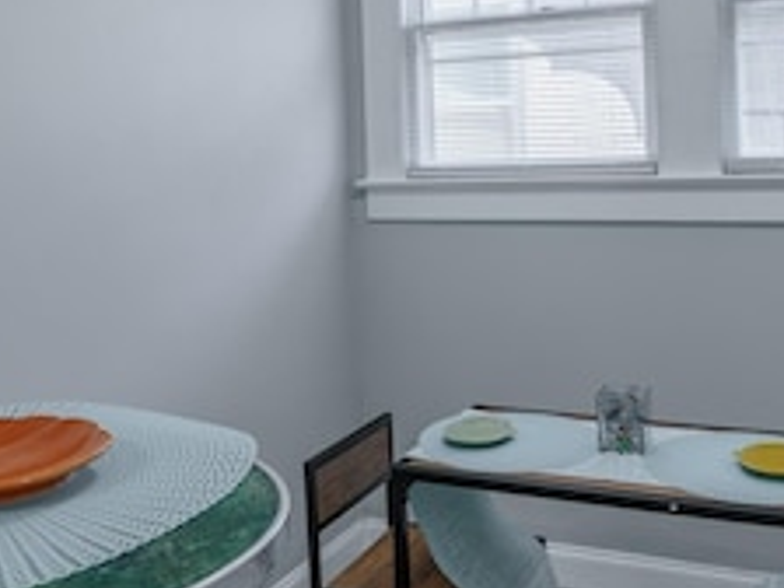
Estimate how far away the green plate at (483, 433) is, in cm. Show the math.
Endpoints: (443, 432), (515, 432)
True size ≈ 16.6 cm
Apparent size = 515 - 443 = 72 px
Focal length ≈ 910 px
Distance from the camera = focal length * true size / apparent size = 910 * 16.6 / 72 = 209.8 cm
